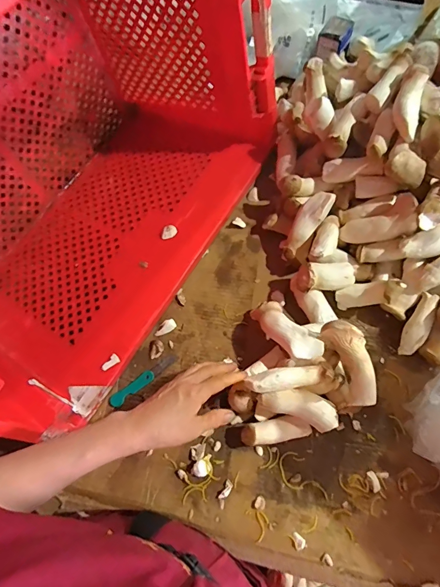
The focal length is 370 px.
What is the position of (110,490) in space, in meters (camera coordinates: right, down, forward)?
(-0.143, 0.257, 0.486)

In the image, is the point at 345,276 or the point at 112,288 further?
the point at 112,288

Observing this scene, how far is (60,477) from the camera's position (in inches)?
14.46

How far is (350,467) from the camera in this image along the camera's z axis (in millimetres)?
484

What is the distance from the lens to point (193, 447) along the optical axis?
19.75 inches

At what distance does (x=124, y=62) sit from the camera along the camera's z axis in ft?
2.127

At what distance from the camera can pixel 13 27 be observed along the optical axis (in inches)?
20.68

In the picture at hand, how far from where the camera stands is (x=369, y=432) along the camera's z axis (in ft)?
1.634

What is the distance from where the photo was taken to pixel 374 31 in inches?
31.89

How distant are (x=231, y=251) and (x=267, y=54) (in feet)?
0.972

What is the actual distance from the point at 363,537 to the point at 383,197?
0.451m

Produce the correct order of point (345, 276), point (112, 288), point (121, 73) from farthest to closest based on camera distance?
point (121, 73) > point (112, 288) > point (345, 276)

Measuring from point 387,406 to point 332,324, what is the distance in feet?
0.503

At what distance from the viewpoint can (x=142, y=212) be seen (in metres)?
0.660

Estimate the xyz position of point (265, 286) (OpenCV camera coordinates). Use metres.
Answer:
(0.073, -0.010, 0.600)

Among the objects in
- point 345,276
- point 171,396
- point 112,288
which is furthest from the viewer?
point 112,288

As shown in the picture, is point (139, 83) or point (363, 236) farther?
point (139, 83)

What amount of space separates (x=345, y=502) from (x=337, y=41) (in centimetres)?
77.3

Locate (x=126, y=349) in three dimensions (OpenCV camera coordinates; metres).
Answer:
(-0.137, 0.082, 0.547)

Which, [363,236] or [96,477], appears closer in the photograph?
[96,477]

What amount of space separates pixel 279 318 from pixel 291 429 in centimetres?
14.5

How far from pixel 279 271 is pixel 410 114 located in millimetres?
282

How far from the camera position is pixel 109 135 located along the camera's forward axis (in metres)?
0.750
